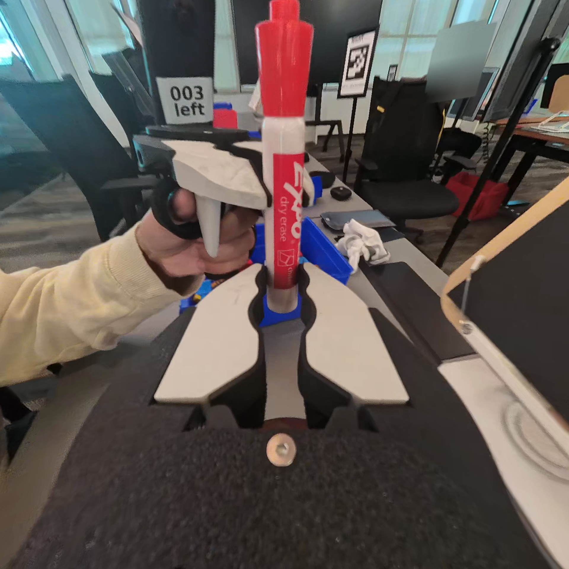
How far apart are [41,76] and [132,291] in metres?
5.28

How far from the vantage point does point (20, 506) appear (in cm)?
26.2

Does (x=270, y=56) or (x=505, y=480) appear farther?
(x=505, y=480)

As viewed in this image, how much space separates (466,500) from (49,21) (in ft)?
18.61

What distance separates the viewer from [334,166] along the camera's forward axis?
11.025 ft

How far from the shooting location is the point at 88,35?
344.2 centimetres

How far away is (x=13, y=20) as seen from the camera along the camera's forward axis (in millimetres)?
2982

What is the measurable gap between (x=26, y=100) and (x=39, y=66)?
4.20 m

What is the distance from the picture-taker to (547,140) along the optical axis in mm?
1645

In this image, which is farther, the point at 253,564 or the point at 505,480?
the point at 505,480

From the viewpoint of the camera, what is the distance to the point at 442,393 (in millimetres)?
64

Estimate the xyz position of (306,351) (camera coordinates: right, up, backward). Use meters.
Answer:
(0.007, -0.021, -0.075)

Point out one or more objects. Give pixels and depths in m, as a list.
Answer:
- grey table (403, 246): 0.635 m
- marker (284, 172): 0.094 m

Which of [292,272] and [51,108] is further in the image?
[51,108]

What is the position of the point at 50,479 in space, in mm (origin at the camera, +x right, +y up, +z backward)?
(-273, -227, -278)

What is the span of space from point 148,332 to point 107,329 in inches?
5.62

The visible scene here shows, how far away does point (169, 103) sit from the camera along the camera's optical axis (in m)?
0.18

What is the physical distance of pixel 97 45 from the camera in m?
3.53
